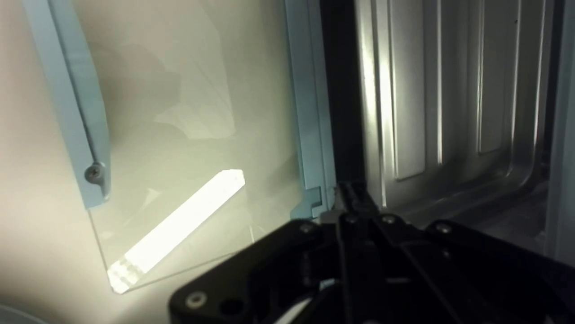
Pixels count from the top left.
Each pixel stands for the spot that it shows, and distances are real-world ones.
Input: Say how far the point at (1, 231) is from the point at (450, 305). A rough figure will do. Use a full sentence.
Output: From the point at (1, 231) to the point at (450, 305) it is 242 mm.
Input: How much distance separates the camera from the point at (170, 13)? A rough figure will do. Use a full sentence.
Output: The z-distance from the camera to the point at (170, 13) is 215 mm.
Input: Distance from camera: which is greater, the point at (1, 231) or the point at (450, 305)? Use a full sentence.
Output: Given the point at (1, 231) and the point at (450, 305), the farther one from the lens is the point at (1, 231).
